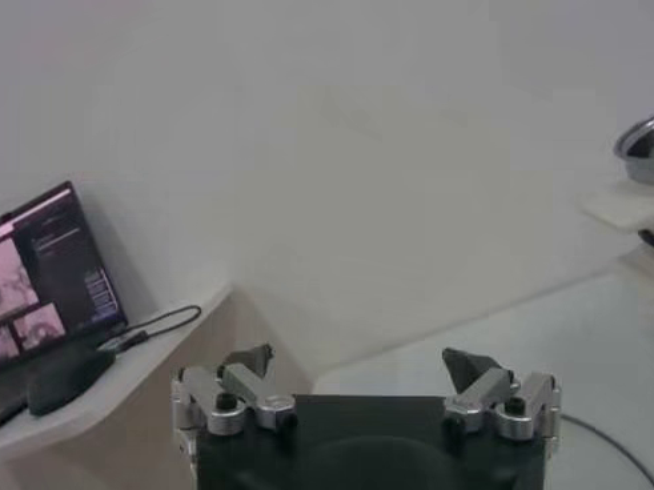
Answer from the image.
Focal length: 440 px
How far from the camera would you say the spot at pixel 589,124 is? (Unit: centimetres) 56.7 centimetres
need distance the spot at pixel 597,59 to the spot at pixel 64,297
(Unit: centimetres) 88.1 centimetres
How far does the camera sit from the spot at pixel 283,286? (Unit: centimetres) 70.4 centimetres
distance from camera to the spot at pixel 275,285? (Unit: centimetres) 70.6 centimetres
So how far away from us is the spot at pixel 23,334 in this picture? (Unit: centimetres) 78.2 centimetres
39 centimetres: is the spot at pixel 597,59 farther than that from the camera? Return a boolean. true
